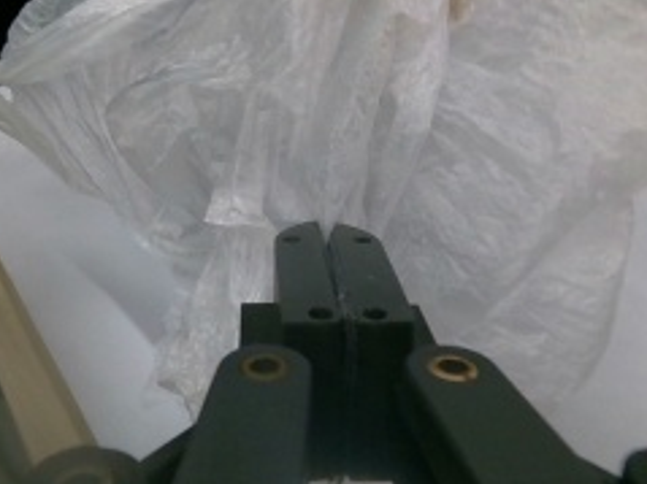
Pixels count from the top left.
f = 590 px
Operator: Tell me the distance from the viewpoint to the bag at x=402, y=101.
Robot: 14.9 centimeters.
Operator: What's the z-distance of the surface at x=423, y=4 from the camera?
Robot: 15.2 centimeters.
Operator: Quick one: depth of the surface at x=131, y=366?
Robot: 26.7 centimeters.
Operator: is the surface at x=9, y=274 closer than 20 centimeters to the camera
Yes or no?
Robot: No.
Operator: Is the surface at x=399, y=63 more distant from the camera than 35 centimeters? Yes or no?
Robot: No.
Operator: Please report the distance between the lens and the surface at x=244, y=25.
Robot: 16.6 centimeters.
